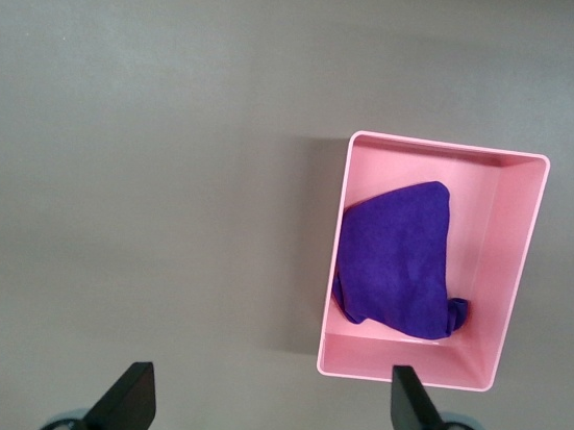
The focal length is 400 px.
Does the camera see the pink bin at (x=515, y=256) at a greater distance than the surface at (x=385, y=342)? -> No.
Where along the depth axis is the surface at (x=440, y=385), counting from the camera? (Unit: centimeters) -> 52.5 cm.
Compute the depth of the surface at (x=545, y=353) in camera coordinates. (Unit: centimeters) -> 61.7 cm.
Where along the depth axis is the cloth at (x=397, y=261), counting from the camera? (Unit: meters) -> 0.570 m.
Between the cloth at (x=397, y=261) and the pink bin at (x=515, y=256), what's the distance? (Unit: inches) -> 6.0 in.
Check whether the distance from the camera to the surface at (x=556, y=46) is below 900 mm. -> Yes.
